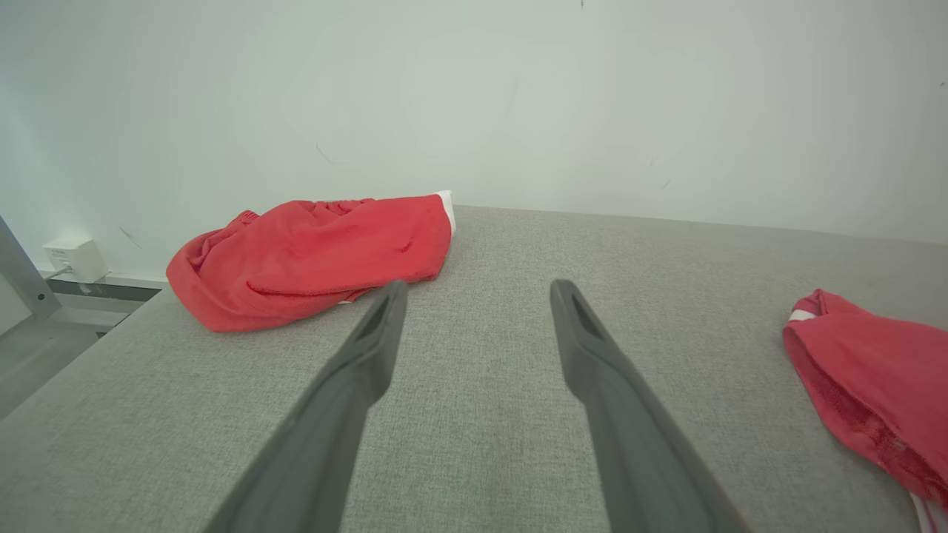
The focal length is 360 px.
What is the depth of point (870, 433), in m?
0.18
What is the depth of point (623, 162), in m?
0.57
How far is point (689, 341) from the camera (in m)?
0.25
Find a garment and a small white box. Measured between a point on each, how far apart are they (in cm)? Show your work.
Garment: pixel (294, 260), depth ≈ 27.8 cm
Small white box: pixel (90, 271), depth ≈ 75.2 cm
Gap in the image plane ≈ 71.3 cm
Depth gap = 75.2 - 27.8 = 47.4 cm
Straight-line distance = √(gap in the image plane² + depth gap²) = √(71.3² + 47.4²) = 85.6 cm
